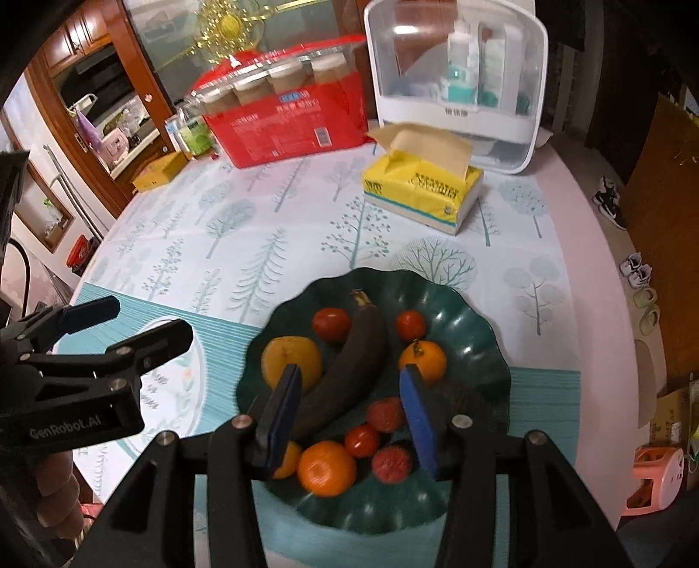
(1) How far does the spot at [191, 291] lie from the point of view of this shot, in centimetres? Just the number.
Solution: 33.0
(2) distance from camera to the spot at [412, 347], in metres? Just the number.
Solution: 0.207
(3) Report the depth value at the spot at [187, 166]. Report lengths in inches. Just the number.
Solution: 22.7
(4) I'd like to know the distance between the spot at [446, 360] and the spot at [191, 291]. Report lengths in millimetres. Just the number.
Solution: 335
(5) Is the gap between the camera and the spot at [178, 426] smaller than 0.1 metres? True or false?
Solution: False.
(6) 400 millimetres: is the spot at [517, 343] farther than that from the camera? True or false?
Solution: False.
